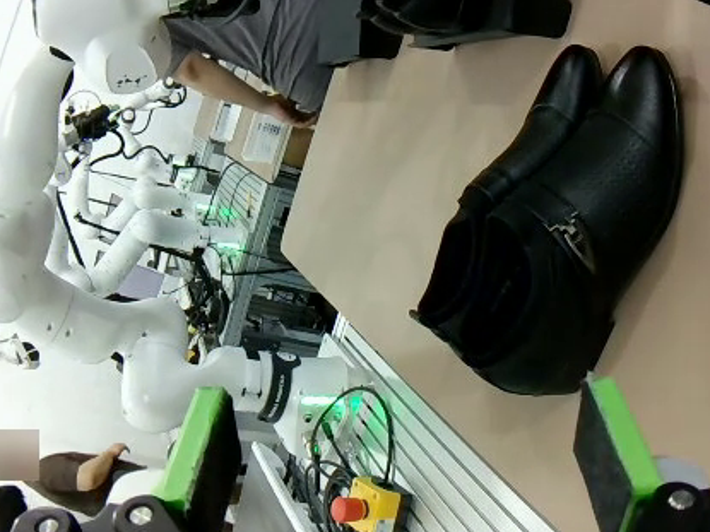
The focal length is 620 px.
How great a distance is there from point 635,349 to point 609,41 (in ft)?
0.88

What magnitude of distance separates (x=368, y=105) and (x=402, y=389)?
454 millimetres

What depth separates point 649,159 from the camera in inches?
15.17

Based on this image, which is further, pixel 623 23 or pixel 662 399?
pixel 623 23

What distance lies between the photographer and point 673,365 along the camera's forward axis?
1.212 feet

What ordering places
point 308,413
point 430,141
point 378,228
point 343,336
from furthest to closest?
point 343,336, point 308,413, point 378,228, point 430,141

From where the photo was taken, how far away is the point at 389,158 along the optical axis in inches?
33.62

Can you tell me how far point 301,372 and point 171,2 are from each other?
73.1 cm

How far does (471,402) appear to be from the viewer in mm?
562

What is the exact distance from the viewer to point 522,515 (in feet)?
2.13

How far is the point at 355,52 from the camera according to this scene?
0.91 metres

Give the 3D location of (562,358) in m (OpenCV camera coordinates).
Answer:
(0.142, 0.065, 0.409)

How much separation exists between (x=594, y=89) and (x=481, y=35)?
0.540 ft

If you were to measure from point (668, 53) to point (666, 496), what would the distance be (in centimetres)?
43.1

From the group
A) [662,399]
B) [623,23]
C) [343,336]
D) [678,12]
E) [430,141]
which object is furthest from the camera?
[343,336]

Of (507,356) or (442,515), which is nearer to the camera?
(507,356)

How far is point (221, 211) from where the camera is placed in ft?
7.00

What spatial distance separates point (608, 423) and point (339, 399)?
97.0cm

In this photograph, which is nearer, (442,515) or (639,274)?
(639,274)

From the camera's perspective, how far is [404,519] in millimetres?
860

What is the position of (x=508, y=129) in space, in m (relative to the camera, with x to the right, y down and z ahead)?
(0.155, -0.138, 0.602)

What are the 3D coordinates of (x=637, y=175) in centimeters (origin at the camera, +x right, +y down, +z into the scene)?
(19.1, -6.0, 38.7)

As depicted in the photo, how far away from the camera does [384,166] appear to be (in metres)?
0.86
